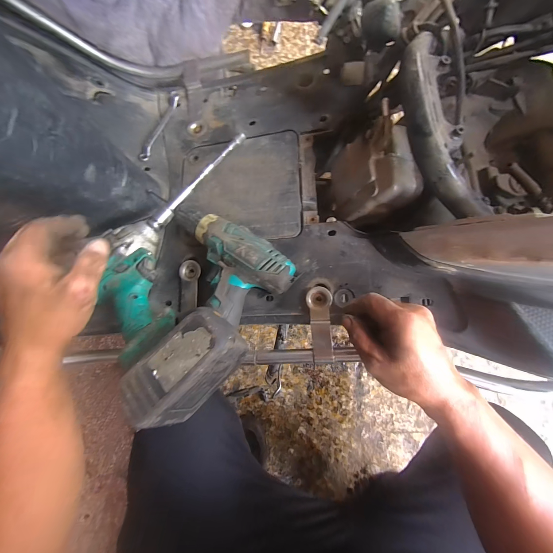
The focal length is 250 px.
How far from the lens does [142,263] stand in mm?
324

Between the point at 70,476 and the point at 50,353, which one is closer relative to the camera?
the point at 50,353

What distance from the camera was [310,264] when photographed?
34.7cm

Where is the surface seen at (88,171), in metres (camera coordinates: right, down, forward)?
(-0.228, -0.128, 0.306)

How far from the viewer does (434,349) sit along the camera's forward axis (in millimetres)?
228

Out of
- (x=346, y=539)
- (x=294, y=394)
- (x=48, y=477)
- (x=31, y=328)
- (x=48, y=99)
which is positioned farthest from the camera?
(x=294, y=394)

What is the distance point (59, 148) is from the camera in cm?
27.3

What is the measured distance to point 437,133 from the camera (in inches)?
9.19

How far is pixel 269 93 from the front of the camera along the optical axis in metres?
0.413

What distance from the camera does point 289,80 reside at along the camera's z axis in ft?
1.342

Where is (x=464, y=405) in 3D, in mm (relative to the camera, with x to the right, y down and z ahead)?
(163, 112, 218)

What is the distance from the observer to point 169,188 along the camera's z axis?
0.417 metres

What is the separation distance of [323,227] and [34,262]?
0.310m

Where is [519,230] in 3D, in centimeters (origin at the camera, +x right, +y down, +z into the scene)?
(19.5, -3.7, 20.3)

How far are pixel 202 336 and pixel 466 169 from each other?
1.182ft

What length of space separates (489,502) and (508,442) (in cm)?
5.7

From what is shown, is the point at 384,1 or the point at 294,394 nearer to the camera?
the point at 384,1

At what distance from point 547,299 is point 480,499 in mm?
196

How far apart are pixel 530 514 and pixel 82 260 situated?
424mm

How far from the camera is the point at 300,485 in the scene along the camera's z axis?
0.606 meters

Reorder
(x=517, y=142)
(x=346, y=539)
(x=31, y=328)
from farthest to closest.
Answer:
(x=517, y=142), (x=346, y=539), (x=31, y=328)

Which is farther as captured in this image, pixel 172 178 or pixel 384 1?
pixel 172 178

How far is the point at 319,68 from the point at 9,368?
1.752 feet
